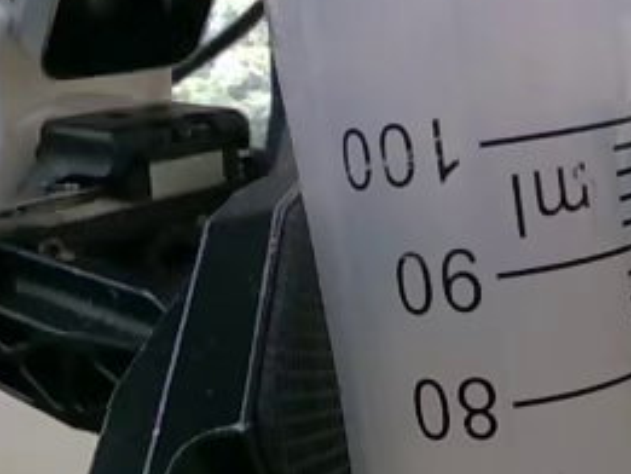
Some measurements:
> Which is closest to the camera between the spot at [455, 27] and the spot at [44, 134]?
the spot at [455, 27]
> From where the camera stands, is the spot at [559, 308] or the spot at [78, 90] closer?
the spot at [559, 308]
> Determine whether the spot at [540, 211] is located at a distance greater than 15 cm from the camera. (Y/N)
N
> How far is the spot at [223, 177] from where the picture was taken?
19.8 cm
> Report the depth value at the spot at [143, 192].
18.6 cm
